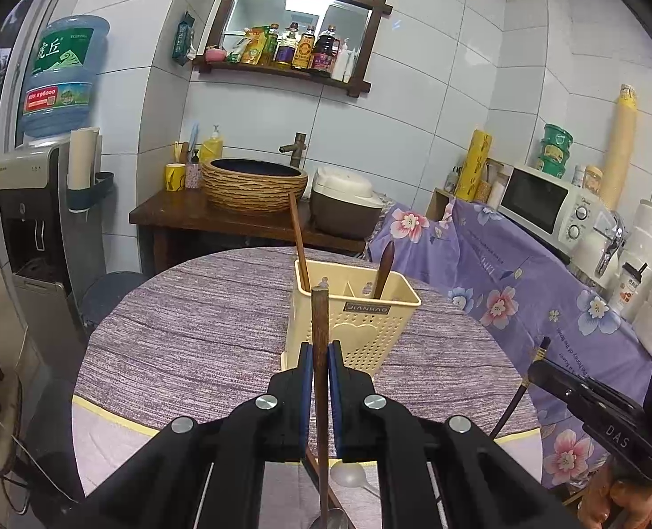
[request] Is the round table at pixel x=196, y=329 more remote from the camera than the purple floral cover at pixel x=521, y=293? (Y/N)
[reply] N
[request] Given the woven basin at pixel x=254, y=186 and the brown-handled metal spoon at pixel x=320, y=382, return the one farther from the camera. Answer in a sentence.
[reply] Of the two, the woven basin at pixel x=254, y=186 and the brown-handled metal spoon at pixel x=320, y=382, the farther is the woven basin.
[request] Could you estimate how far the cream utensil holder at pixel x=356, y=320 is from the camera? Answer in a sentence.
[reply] The cream utensil holder at pixel x=356, y=320 lies at roughly 29.1cm from the camera.
